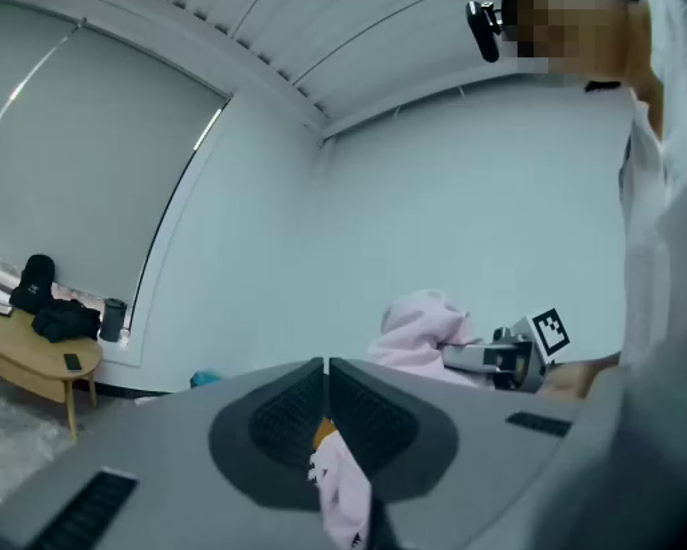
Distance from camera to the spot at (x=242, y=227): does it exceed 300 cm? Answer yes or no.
No
